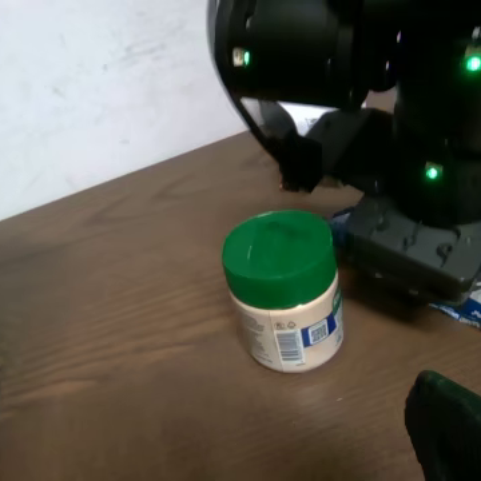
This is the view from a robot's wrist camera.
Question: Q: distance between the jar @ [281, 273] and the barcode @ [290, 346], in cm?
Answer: 5.3 cm

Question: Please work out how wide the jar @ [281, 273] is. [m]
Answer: 0.060 m

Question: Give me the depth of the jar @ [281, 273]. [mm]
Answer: 236 mm

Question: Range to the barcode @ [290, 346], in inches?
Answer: 10.3 in

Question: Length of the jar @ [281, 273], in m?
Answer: 0.100 m

